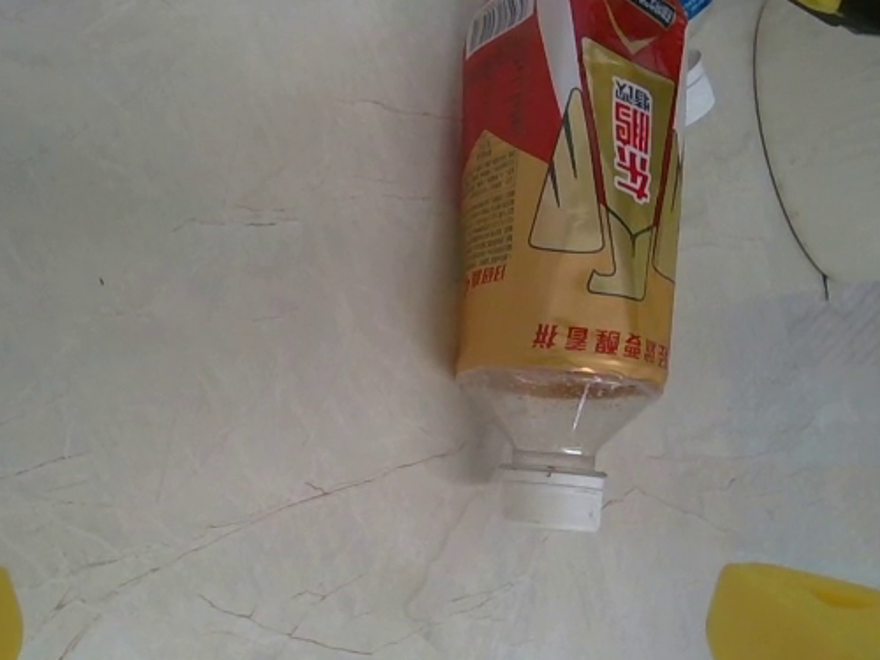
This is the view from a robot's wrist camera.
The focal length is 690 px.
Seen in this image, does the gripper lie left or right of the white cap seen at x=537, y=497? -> left
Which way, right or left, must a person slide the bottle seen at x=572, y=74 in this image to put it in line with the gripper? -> left
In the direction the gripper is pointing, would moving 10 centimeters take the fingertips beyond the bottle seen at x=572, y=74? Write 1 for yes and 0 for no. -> 0
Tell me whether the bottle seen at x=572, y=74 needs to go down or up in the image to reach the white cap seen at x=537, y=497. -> down
